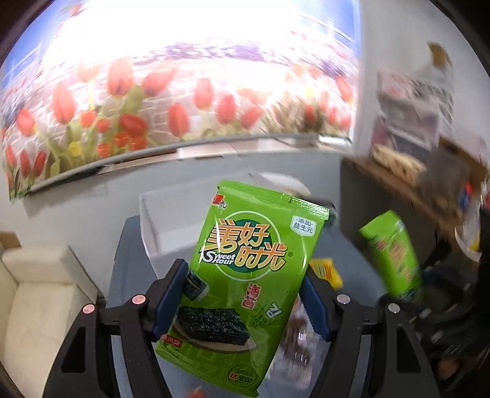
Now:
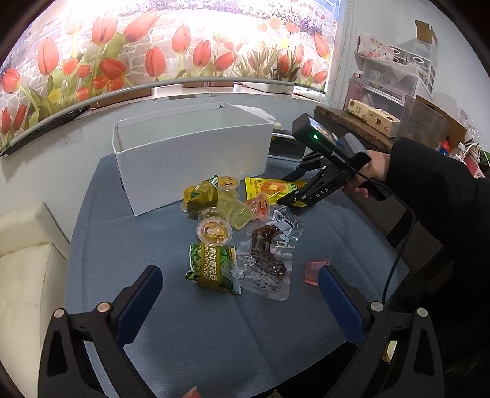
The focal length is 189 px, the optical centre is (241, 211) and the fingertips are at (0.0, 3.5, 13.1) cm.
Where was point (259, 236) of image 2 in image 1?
[289, 329]
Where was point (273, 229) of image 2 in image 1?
[301, 321]
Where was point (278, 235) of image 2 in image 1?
[305, 325]
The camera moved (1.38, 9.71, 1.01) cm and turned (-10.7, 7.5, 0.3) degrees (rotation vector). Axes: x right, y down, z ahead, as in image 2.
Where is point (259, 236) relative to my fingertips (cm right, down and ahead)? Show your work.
Match in image 1: (289, 329)
Lens distortion: too large to triangulate
Depth: about 27.1 cm
Right of the camera = (x - centre x) * depth / focal length = (259 - 241) * 27.1 / 189 = 2.6 cm
Down from the camera = (y - centre y) * depth / focal length = (236 - 211) * 27.1 / 189 = 3.6 cm
From the fingertips = (right, down, depth) - fingertips = (2.6, 3.6, 27.1) - (0.0, 3.5, 13.1) = (2.6, 0.1, 14.0) cm
Is that point where the fingertips would close? no
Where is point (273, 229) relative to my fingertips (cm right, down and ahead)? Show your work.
Match in image 1: (301, 321)
Lens distortion: too large to triangulate
Depth: about 28.4 cm
Right of the camera = (x - centre x) * depth / focal length = (273 - 241) * 28.4 / 189 = 4.8 cm
Down from the camera = (y - centre y) * depth / focal length = (229 - 211) * 28.4 / 189 = 2.7 cm
From the fingertips = (right, down, depth) - fingertips = (4.8, 2.7, 28.4) - (0.0, 3.5, 13.1) = (4.8, -0.8, 15.3) cm
Is that point where the fingertips would close? no
